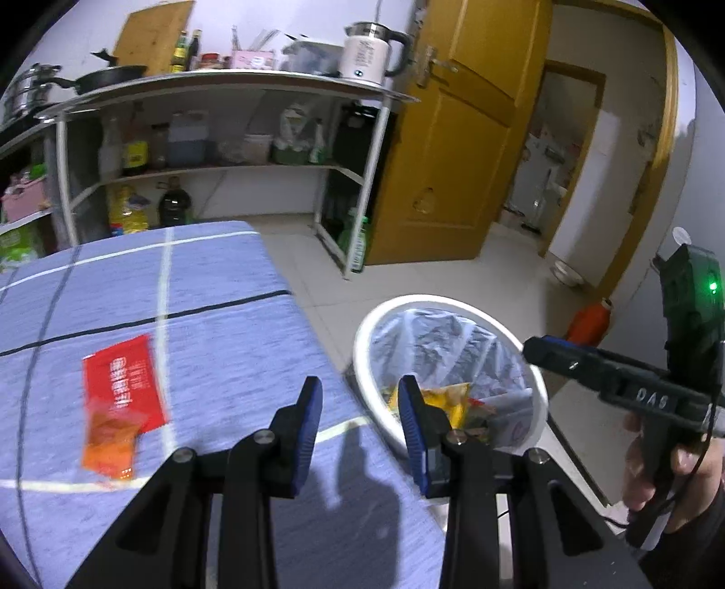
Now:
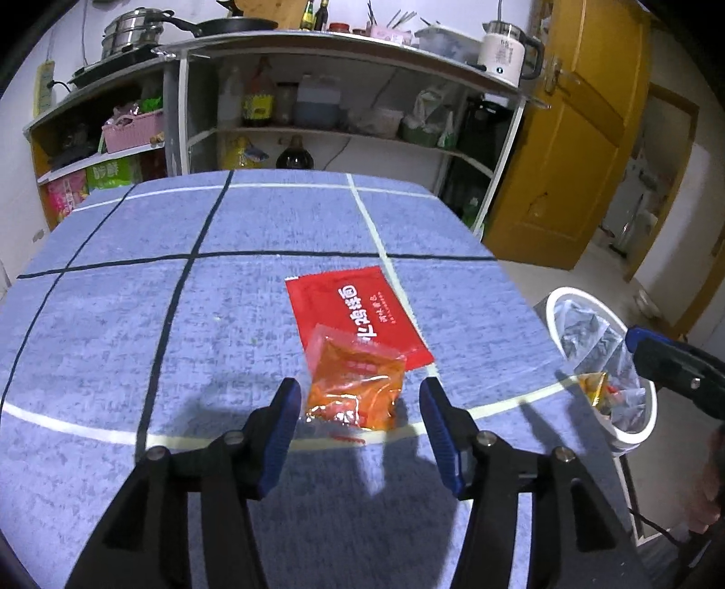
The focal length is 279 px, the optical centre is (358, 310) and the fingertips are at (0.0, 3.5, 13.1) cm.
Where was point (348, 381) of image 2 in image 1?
[101, 442]
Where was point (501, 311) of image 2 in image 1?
[266, 356]
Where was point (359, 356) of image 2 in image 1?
[108, 423]
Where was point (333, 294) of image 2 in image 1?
[108, 368]
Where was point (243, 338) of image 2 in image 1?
[56, 411]
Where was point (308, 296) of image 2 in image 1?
[92, 372]
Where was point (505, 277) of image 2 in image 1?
[288, 311]
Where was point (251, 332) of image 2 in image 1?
[60, 407]
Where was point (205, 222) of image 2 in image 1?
[49, 308]
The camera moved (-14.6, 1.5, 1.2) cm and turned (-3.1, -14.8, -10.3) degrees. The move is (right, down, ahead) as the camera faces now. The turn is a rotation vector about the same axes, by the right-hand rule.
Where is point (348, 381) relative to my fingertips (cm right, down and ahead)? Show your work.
Same point in image 1: (101, 442)
Lens distortion: too large to triangulate
Estimated depth ≈ 14.3 cm
Right of the camera = (x - centre x) * depth / focal length = (348 - 358) * 14.3 / 279 = -0.5 cm
Down from the camera = (y - centre y) * depth / focal length = (381 - 310) * 14.3 / 279 = 3.6 cm
Offset = (right, down, depth) - fingertips = (-0.5, 3.6, 14.3) - (0.0, 3.5, 13.1) = (-0.5, 0.1, 1.2) cm
If I closed now, would that point be between the fingertips? maybe
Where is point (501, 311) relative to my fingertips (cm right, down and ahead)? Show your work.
Same point in image 1: (266, 356)
Lens distortion: too large to triangulate
Estimated depth ≈ 22.1 cm
Right of the camera ≈ 12.5 cm
Down from the camera ≈ 0.1 cm
Offset = (right, down, depth) - fingertips = (12.5, 0.1, 22.1) - (0.0, 3.5, 13.1) = (12.5, -3.4, 9.0) cm
If I closed now, would that point be between the fingertips? no
